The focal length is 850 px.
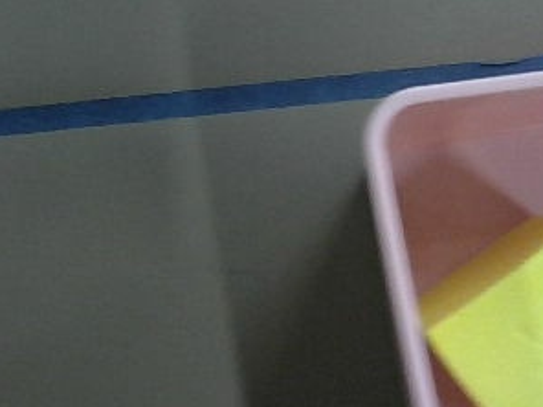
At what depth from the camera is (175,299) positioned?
31.9 centimetres

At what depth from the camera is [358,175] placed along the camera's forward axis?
0.318m

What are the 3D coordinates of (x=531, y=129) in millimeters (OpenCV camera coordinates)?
(97, -28, 317)

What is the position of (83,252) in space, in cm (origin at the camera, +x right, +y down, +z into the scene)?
(-7.0, 1.8, 31.9)

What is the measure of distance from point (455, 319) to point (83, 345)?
139mm

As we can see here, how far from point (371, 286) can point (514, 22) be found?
11.3 centimetres

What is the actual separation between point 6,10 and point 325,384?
0.184 meters

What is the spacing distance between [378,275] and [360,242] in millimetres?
14

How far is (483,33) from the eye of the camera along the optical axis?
0.318 metres

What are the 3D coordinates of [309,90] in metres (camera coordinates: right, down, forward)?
(0.014, -0.042, 0.319)

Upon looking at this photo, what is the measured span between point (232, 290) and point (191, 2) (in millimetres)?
109

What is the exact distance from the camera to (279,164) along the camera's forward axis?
0.319 meters

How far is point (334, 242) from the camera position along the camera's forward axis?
31.8 cm

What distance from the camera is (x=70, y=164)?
0.319 metres

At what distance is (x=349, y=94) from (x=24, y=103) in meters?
0.122

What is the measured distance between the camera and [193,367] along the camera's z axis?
319mm

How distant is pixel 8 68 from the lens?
12.54 inches

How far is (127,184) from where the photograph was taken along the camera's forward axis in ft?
1.046
